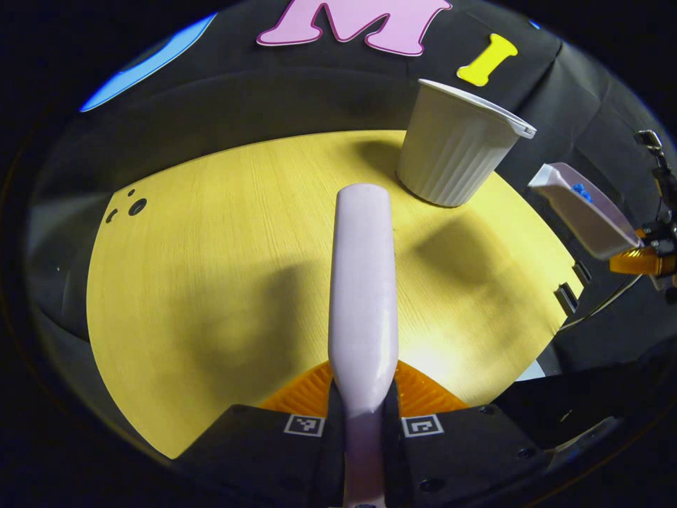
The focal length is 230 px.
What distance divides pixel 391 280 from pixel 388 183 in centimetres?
36.9

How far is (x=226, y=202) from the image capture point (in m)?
0.364

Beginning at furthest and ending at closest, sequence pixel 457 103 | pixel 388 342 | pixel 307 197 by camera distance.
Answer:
1. pixel 307 197
2. pixel 457 103
3. pixel 388 342

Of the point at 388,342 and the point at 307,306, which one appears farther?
the point at 307,306

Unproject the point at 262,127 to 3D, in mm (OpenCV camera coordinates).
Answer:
(-193, -346, 446)

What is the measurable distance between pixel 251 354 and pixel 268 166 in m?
0.401

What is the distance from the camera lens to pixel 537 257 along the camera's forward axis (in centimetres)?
35.2

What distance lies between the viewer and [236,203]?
36.4cm

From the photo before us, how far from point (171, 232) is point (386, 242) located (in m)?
0.381

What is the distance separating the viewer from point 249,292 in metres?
0.278

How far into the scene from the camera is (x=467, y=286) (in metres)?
0.304

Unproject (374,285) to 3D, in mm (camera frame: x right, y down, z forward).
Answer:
(18, 18, 109)

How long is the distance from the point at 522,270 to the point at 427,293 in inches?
9.29

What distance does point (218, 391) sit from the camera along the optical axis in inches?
7.74

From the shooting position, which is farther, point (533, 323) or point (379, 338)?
point (533, 323)

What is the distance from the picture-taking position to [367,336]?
9.7 cm

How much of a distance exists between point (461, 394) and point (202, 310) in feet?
1.196

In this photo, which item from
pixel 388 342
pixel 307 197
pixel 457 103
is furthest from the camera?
pixel 307 197

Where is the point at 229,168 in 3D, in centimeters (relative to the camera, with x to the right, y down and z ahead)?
(-24.2, -20.9, 42.0)

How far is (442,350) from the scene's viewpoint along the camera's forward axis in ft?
0.804

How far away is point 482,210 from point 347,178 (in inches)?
11.93

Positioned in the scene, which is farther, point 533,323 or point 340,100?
point 340,100

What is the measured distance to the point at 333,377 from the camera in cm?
9.5
